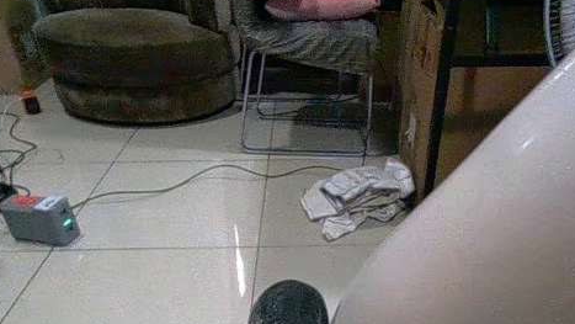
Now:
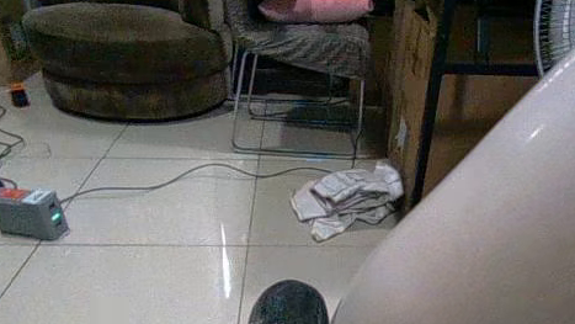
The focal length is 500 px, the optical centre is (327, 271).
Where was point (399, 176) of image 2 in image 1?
[410, 173]
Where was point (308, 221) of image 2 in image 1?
[318, 220]
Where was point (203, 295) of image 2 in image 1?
[214, 297]
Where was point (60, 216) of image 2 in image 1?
[72, 221]
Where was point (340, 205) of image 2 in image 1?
[350, 203]
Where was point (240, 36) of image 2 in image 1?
[247, 36]
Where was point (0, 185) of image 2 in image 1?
[14, 192]
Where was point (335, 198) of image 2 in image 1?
[345, 197]
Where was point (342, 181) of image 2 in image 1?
[352, 179]
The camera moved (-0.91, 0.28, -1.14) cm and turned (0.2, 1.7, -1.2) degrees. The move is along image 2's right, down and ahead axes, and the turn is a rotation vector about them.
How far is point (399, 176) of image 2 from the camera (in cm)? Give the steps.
In image 1: (410, 173)
Lens distortion: small
With the camera's turn undone = (410, 173) rotated by (-0.2, -1.7, 1.2) degrees = (397, 177)
Shift in x = 397 - 399 = -2 px, too small to triangulate
Depth by eye: about 132.7 cm
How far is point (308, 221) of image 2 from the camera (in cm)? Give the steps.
In image 1: (318, 220)
Lens distortion: small
With the camera's turn undone = (318, 220) rotated by (-0.2, -1.7, 1.2) degrees = (304, 221)
Shift in x = 304 - 308 = -4 px, too small to triangulate
Depth by eye: about 132.6 cm
